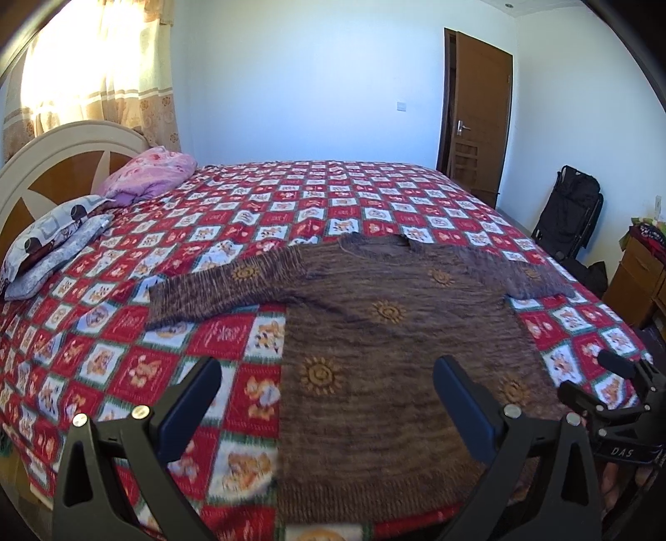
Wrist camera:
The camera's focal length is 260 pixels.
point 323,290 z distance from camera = 41.6 cm.
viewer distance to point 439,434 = 23.1 cm.
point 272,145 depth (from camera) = 210.5 cm.
